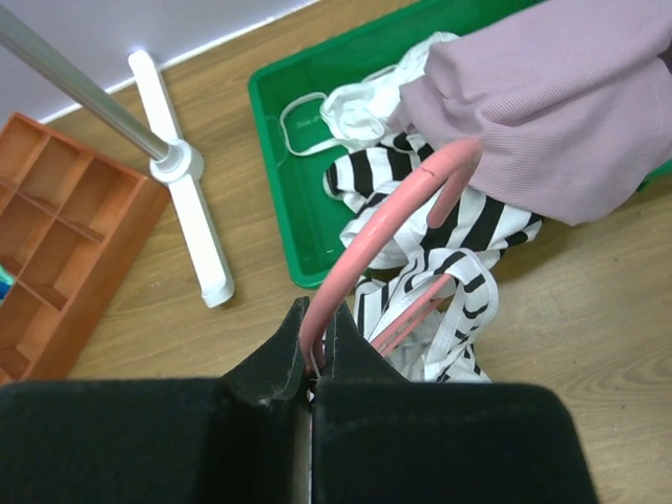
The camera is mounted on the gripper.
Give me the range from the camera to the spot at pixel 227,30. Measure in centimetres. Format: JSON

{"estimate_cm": 54.4}

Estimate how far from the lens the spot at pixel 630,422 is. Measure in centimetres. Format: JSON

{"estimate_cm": 32.4}

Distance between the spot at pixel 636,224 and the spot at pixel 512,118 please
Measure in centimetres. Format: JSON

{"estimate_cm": 20.1}

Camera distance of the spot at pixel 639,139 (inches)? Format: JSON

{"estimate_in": 10.1}

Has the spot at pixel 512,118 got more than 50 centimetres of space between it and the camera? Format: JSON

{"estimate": false}

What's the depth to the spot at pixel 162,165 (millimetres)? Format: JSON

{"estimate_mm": 463}

